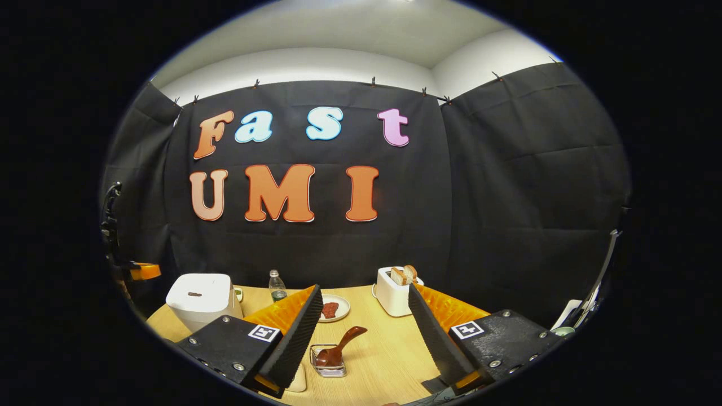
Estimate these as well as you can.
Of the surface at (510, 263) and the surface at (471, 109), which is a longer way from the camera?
the surface at (471, 109)
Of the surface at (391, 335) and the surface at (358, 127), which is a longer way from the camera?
the surface at (358, 127)
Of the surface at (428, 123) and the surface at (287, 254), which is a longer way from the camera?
the surface at (428, 123)
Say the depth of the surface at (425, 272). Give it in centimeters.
roughly 98 centimeters
